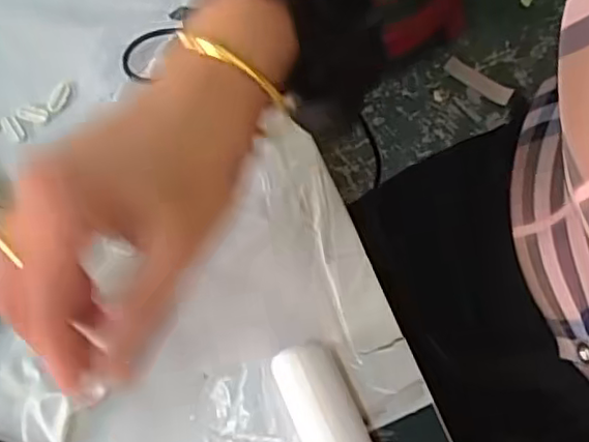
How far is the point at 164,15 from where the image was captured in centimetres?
43.7

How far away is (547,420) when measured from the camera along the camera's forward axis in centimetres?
38.6

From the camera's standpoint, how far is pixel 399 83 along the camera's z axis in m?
1.212

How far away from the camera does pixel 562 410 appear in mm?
379

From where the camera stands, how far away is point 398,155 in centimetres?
118.7

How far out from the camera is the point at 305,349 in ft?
1.041

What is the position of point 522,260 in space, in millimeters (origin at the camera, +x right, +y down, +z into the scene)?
(133, 24, 367)

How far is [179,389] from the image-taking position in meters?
0.346

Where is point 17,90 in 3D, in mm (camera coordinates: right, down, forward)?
(-171, -80, 418)

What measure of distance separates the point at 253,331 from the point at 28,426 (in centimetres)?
12.6

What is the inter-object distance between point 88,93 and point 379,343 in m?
0.240

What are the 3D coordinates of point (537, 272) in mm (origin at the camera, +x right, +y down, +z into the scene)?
(139, 30, 356)

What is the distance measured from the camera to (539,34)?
4.097ft

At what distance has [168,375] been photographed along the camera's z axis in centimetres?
34.7
